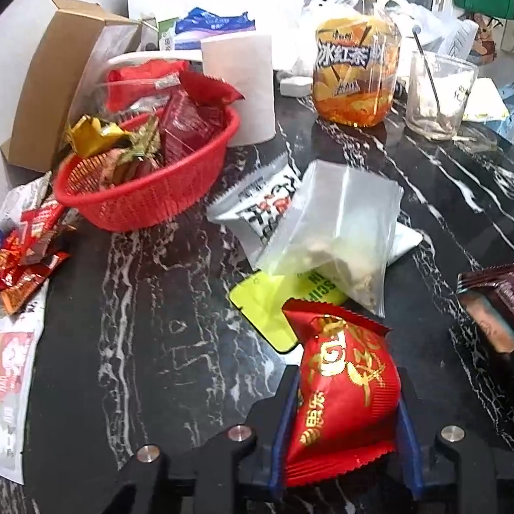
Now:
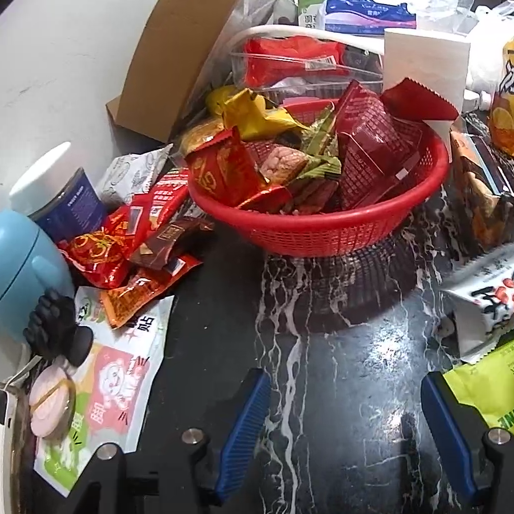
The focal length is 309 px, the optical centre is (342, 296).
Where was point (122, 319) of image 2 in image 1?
[16, 307]
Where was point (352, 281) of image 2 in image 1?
[171, 239]
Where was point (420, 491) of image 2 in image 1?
[221, 384]
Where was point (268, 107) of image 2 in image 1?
[102, 126]
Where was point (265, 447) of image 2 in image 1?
[106, 371]
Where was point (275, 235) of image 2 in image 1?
[104, 208]
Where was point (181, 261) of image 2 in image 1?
[56, 256]
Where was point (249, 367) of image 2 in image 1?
[97, 316]
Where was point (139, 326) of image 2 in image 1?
[28, 310]
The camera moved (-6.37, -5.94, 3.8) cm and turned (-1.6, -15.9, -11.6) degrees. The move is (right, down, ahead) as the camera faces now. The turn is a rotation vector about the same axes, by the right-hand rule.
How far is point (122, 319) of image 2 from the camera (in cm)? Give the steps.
Match in image 1: (16, 307)
Lens distortion: too large to triangulate
Depth ≈ 16.7 cm
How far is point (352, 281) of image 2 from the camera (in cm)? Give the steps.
Match in image 1: (171, 239)
Lens distortion: too large to triangulate
Depth ≈ 19.3 cm
